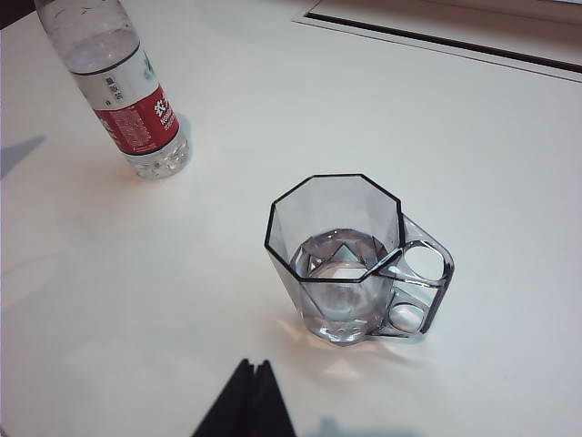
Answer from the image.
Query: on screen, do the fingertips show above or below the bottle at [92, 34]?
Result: below
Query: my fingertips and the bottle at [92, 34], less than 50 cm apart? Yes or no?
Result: yes
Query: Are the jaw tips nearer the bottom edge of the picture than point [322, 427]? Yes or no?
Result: no
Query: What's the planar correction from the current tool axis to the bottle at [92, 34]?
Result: 14.9 cm left / 3.6 cm up
